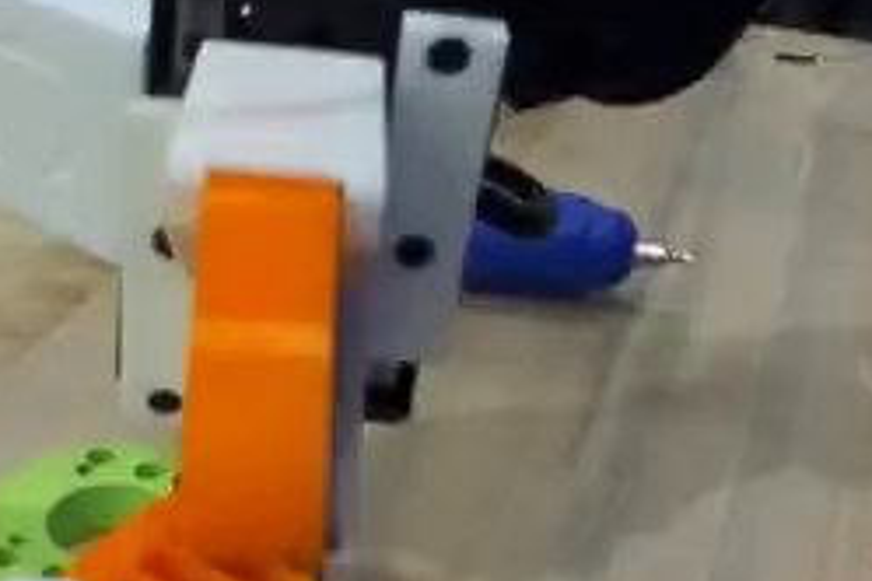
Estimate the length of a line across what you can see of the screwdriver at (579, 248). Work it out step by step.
Real size ≈ 4.3 cm
Opposite edges: (579, 197), (579, 295)
Apparent size = 295 − 197 = 98 px
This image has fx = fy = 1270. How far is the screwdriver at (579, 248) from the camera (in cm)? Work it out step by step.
Depth = focal length × real size ÷ apparent size = 1270 × 4.3 ÷ 98 = 55.7 cm
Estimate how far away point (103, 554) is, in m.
0.165
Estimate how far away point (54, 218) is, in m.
0.283
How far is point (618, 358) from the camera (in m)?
0.539
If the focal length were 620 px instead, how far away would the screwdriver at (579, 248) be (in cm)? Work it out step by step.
Depth = focal length × real size ÷ apparent size = 620 × 4.3 ÷ 98 = 27.2 cm
